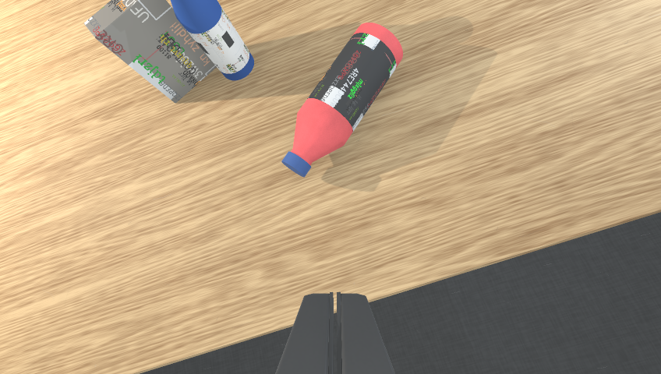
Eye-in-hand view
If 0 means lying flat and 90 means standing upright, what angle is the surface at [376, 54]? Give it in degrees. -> 33
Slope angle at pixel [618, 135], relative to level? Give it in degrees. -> 0
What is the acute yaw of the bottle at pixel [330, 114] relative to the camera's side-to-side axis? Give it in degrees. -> 56
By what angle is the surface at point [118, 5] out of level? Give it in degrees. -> 0
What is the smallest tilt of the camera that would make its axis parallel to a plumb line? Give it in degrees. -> 20
